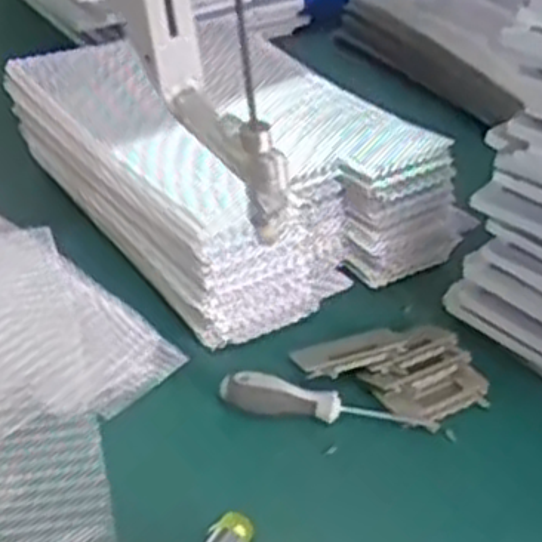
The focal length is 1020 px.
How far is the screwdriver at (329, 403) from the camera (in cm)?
75.4
